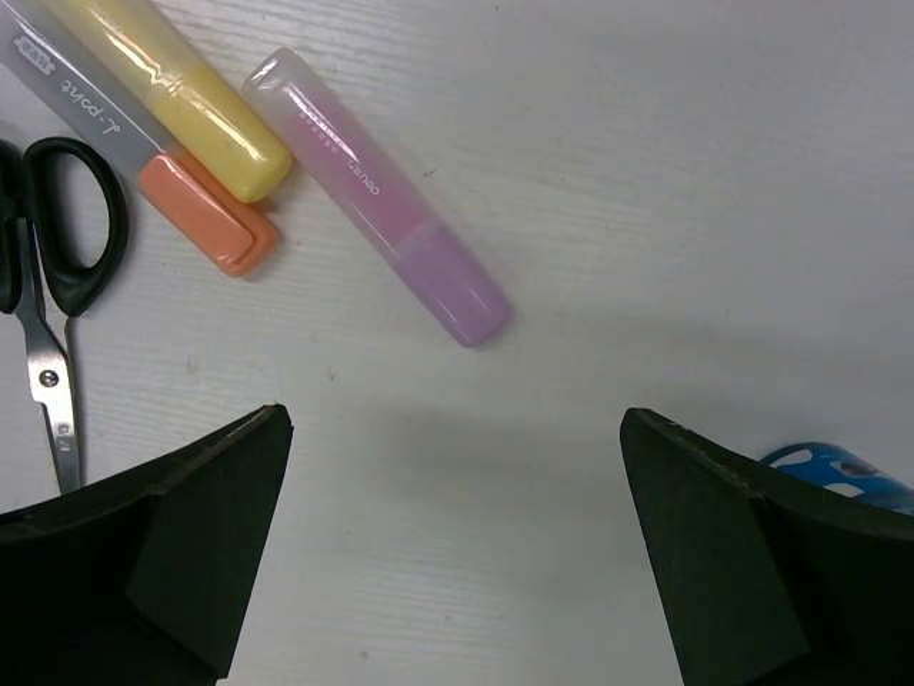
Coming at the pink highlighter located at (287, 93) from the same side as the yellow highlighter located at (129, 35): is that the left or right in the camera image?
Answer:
left
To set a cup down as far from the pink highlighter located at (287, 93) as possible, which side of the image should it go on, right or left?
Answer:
right
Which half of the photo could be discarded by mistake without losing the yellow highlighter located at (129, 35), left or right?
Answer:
right
